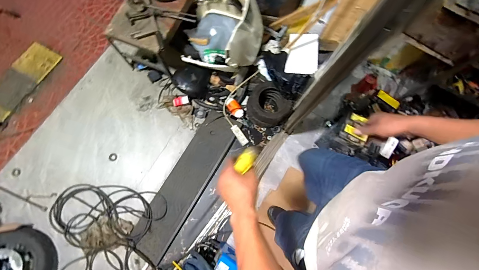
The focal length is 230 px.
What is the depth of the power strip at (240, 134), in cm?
146.7
